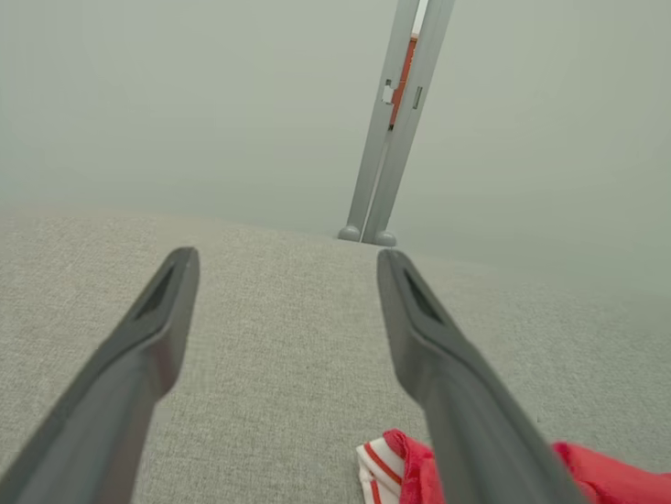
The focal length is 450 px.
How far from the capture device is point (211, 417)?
0.832ft

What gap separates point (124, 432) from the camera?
0.212 ft

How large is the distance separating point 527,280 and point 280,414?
0.342 metres

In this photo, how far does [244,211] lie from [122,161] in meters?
0.234

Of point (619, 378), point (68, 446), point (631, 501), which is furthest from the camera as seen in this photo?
point (619, 378)

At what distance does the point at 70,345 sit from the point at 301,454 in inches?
6.43

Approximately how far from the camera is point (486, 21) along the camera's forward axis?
27.55 inches

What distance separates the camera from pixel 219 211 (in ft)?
2.642

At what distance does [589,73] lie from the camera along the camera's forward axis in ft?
2.460

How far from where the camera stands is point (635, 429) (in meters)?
0.324

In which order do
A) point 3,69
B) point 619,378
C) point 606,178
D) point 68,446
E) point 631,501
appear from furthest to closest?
point 606,178 > point 3,69 > point 619,378 > point 631,501 > point 68,446

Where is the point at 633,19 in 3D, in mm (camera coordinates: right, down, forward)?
(449, -352, 716)

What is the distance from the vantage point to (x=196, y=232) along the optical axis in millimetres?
442

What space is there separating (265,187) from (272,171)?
0.105ft

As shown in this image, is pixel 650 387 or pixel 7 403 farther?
pixel 650 387

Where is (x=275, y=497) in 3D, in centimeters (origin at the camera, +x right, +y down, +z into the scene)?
(-3.0, 12.3, 22.5)

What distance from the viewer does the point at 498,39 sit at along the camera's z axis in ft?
2.339

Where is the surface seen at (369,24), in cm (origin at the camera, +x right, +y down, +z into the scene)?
(5.1, -34.9, 68.7)

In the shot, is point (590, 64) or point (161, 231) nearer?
point (161, 231)

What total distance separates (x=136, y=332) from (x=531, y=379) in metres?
0.328

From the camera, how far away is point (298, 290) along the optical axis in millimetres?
381

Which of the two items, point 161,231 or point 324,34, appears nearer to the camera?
point 161,231

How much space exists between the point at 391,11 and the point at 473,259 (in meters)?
0.470
